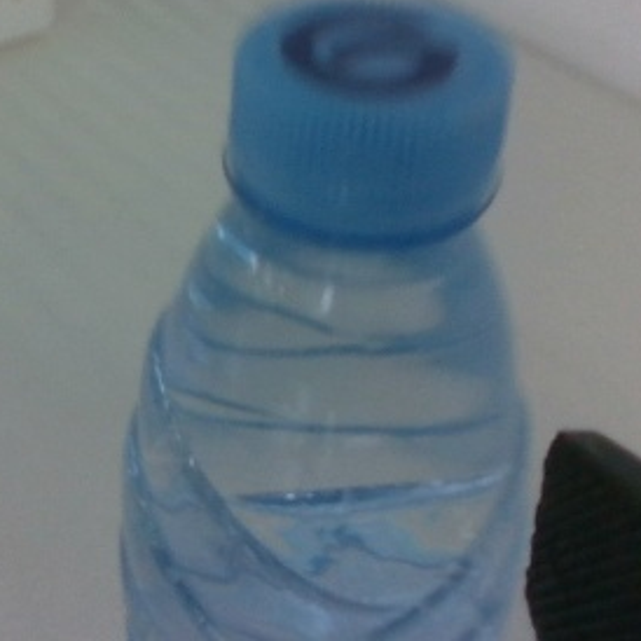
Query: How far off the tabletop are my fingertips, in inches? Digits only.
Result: 4.8
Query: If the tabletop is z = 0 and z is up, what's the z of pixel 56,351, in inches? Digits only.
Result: 0.0
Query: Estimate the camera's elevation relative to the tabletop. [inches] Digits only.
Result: 8.7
